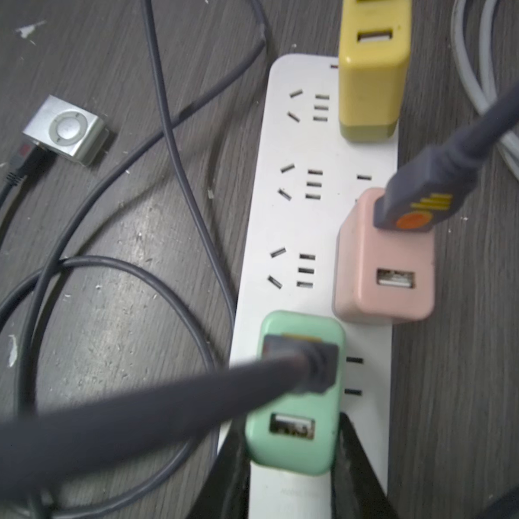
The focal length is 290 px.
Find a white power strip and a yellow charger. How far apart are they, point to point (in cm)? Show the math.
White power strip: pixel (314, 171), depth ≈ 15.3 cm
Yellow charger: pixel (375, 36), depth ≈ 11.3 cm
Difference in the image plane ≈ 4.3 cm
Depth difference = 15.3 - 11.3 = 4.0 cm
Straight-line distance = sqrt(difference in the image plane^2 + depth difference^2) = sqrt(4.3^2 + 4.0^2) = 5.9 cm
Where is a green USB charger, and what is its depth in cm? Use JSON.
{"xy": [291, 427], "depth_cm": 8.0}
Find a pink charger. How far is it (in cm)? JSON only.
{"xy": [383, 283], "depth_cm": 10.1}
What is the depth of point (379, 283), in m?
0.101
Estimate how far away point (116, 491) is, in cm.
14.4
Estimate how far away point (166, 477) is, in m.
0.144
